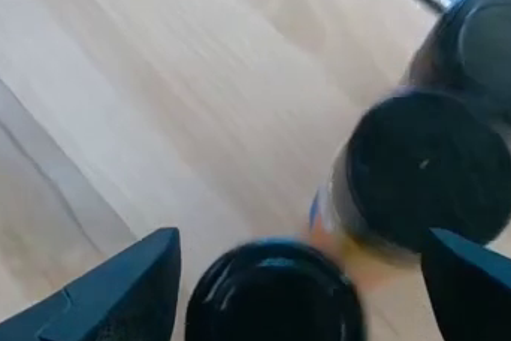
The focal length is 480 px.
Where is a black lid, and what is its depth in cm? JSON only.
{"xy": [274, 311], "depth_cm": 11.3}
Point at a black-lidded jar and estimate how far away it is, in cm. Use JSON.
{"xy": [504, 53], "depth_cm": 13.7}
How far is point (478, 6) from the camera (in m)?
0.141
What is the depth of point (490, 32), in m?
0.139
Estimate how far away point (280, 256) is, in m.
0.117
